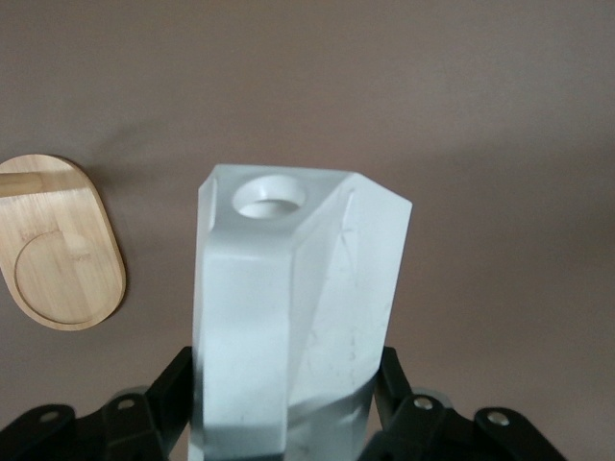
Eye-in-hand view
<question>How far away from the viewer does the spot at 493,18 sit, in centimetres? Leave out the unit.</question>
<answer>44.6</answer>
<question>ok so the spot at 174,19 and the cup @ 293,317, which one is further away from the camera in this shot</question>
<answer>spot at 174,19</answer>
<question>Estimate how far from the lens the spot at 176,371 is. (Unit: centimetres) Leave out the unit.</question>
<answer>13.3</answer>
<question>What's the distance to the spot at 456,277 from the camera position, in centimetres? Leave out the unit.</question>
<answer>50.7</answer>
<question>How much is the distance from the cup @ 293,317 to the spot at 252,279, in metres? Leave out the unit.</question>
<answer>0.015</answer>
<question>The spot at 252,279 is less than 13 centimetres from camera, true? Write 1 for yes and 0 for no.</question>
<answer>1</answer>
